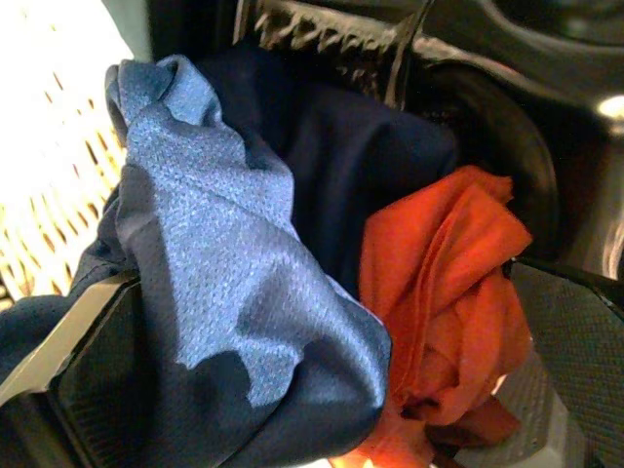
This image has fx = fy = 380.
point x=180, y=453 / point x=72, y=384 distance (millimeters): 29
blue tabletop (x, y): not in the image
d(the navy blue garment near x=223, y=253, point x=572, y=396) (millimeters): 80
